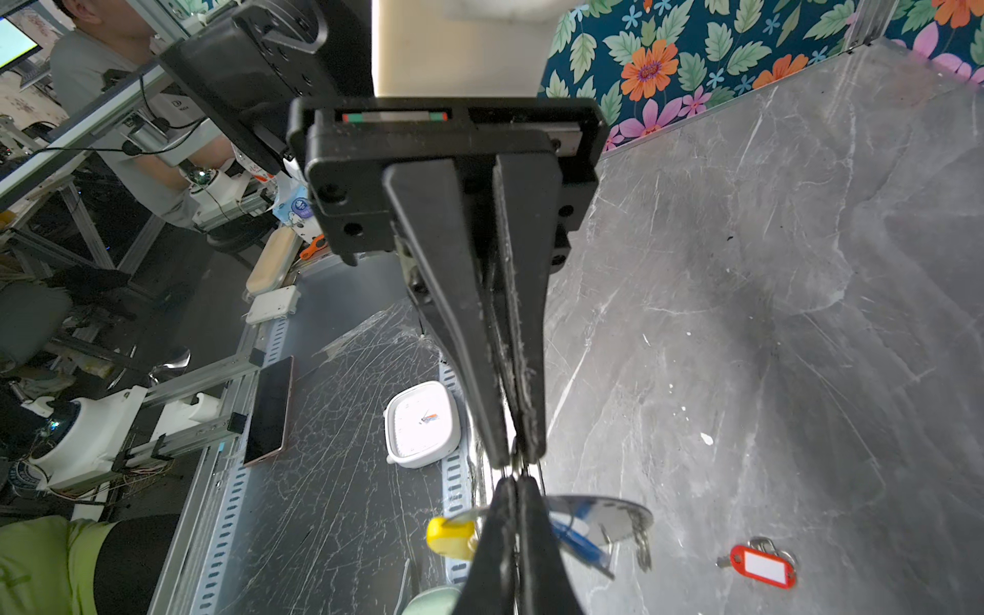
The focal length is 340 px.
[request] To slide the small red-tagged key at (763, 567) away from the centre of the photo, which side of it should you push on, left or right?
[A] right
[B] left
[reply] B
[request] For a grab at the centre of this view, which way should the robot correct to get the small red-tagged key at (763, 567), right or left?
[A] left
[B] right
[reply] B
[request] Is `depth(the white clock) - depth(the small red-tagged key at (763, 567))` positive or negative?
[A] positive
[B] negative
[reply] A
